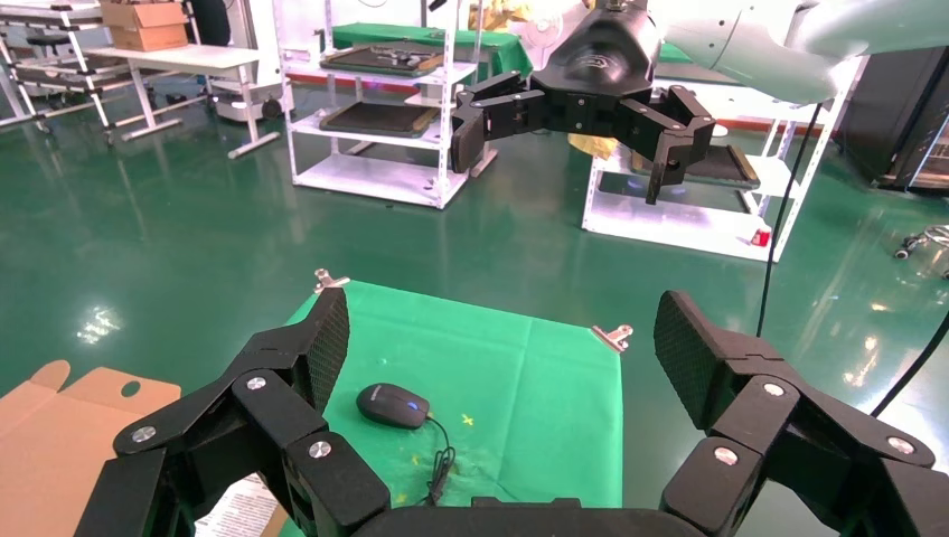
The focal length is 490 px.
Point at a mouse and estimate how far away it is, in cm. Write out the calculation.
Position in the image: (390, 405)
Opposite edges: (359, 395), (425, 417)
Span in the image = sqrt((425 - 359)**2 + (417 - 395)**2) = 70 px
True span ~ 9.9 cm
Depth = focal length * true span / span in the image = 490 * 9.9 / 70 = 69.3 cm
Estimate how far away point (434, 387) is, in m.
0.749
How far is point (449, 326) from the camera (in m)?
0.869
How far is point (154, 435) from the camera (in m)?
0.091
